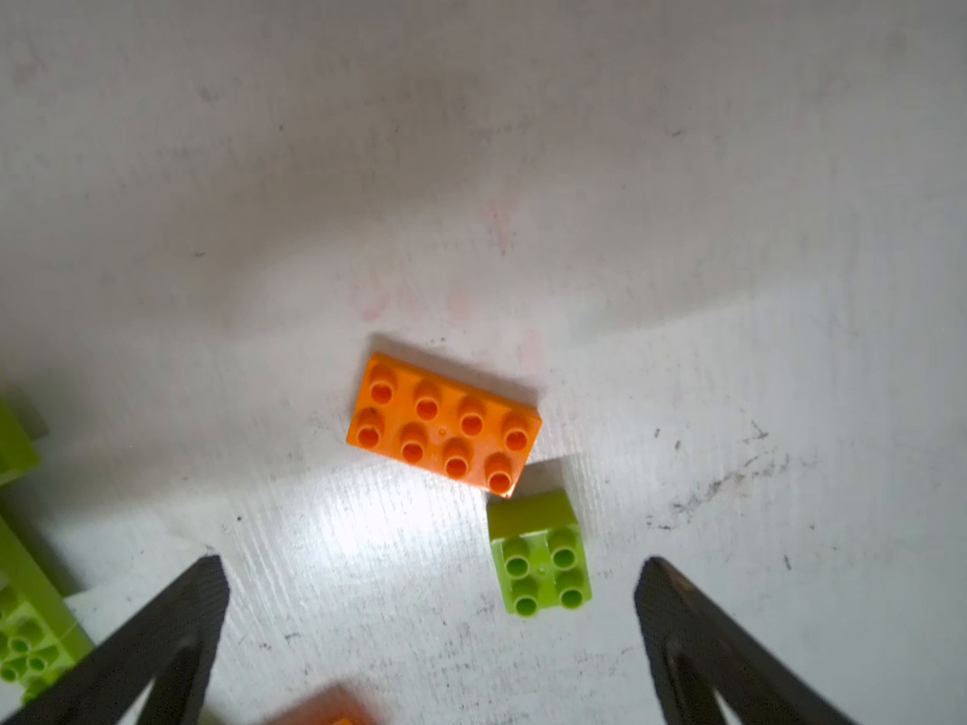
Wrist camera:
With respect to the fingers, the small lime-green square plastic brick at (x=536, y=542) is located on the right.
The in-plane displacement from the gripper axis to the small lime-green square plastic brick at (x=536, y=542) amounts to 4.0 cm right and 3.5 cm down.
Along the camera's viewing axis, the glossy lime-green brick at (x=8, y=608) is 16.1 cm out.
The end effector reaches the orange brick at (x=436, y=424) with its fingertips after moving 0.3 cm right, 0.1 cm up and 6.0 cm forward.
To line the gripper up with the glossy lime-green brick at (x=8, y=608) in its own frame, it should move 16.7 cm left and 6.7 cm down.
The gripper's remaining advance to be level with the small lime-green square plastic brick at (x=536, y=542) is 4.3 cm.
